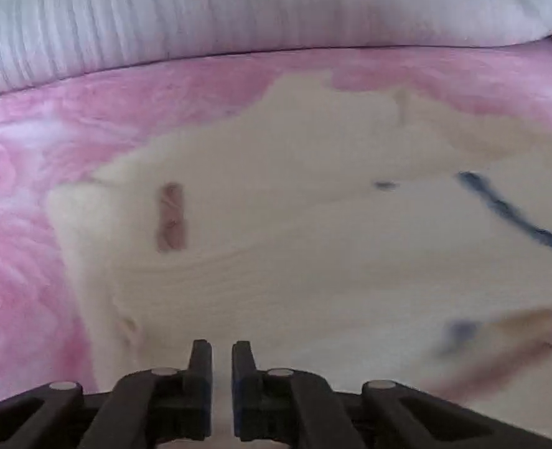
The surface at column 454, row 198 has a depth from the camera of 289 mm.
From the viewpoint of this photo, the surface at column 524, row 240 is 260 mm away.
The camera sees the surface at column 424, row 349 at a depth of 199 mm.
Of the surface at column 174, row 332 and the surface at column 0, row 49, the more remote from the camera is the surface at column 0, row 49.
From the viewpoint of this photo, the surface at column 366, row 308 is 212 mm away.
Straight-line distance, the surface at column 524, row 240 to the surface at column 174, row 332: 213 mm.
